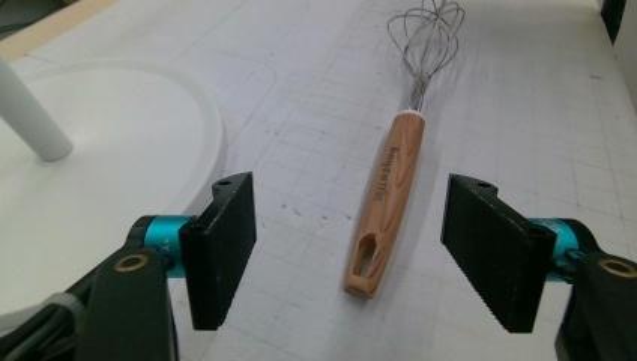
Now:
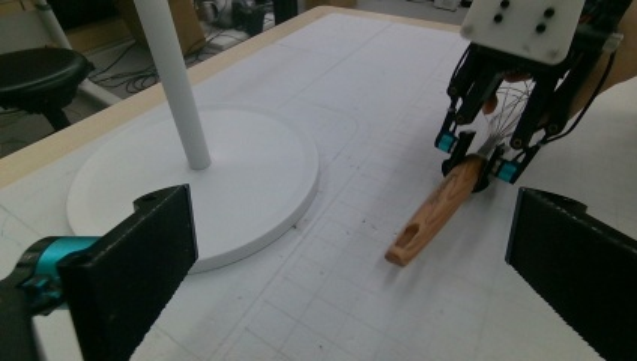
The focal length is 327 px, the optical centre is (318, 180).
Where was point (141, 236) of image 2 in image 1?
on the gripper
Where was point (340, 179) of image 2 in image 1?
[253, 151]
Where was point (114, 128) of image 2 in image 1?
out of view
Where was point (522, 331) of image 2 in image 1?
[477, 328]
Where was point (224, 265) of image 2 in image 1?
hidden
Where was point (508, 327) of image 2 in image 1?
[462, 325]
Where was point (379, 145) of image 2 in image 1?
[302, 99]
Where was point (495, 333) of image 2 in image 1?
[446, 336]
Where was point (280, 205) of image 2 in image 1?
[169, 199]
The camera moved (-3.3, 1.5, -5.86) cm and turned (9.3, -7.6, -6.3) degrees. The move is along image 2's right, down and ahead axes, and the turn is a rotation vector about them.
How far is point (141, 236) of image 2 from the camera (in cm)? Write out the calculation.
Match in image 1: it moves with the camera, so can't triangulate
Depth by eye ≈ 7.1 cm
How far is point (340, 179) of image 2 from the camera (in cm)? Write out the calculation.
Match in image 1: (253, 151)
Lens distortion: small
Corrected for the turn = (253, 151) rotated by (-9.3, 7.6, 6.3) degrees = (298, 200)
Disparity in x = 298 - 340 = -42 px
Pixels from centre = 298 - 318 = -20 px
Depth = (focal length × move right - pixels from centre × move ahead) / disparity = (327 × (-3.3) - (-20) × (-5.86)) / (-42) = (-1079.1 - 117.2) / (-42) = -1196.3 / (-42) = 28.5 cm
